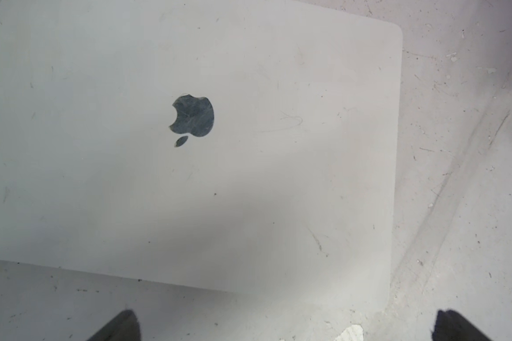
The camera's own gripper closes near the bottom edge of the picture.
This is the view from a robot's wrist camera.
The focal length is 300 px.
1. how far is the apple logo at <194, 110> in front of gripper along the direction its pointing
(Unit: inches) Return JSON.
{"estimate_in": 5.7}
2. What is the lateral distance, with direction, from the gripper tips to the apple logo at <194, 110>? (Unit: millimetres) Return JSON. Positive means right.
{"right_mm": -70}
